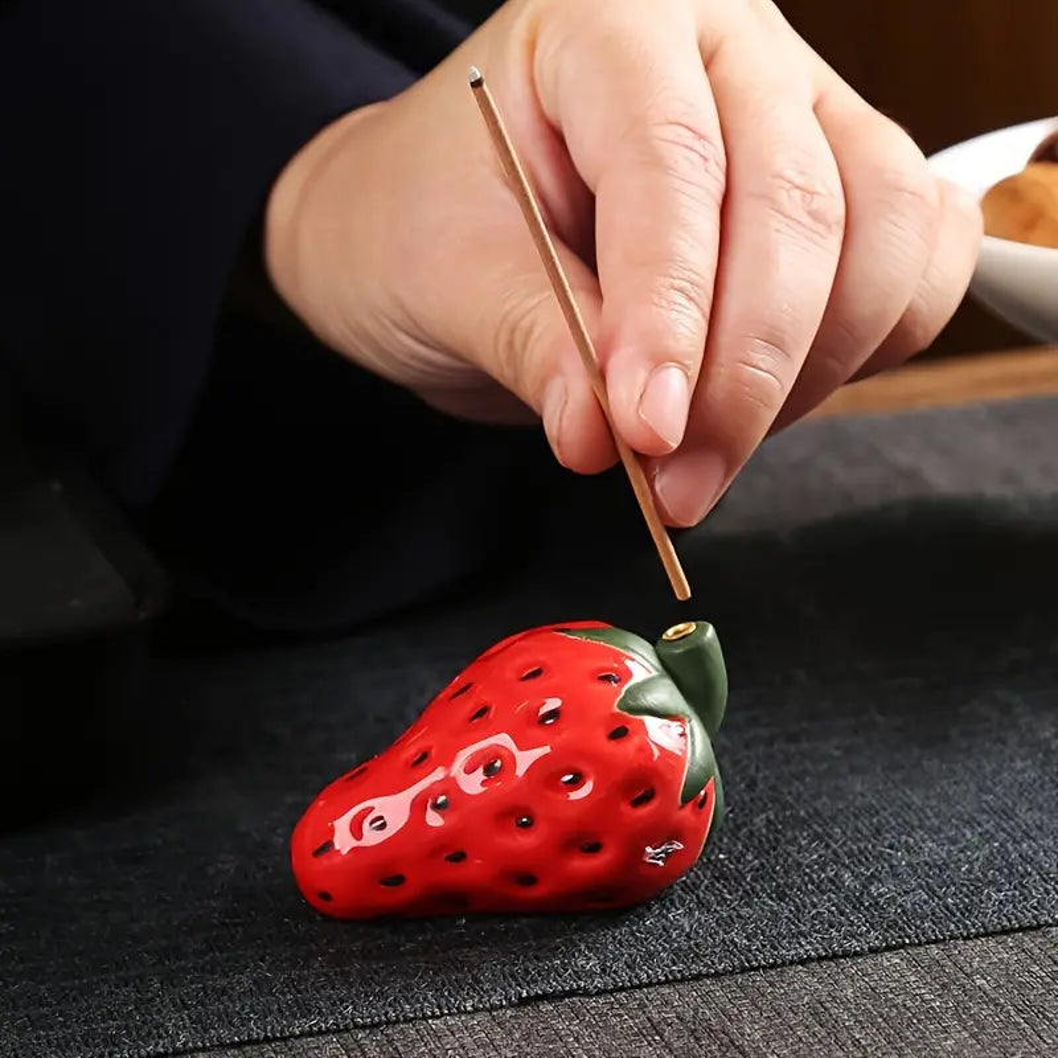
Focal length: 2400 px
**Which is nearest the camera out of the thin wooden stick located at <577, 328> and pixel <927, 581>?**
thin wooden stick located at <577, 328>

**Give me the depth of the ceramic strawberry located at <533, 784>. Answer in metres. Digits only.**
0.347

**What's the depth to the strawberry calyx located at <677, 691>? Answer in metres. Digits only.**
0.357

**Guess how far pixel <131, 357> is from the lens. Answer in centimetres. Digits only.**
46.7

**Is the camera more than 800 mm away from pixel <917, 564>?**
No

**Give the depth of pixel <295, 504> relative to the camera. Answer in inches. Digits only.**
19.5

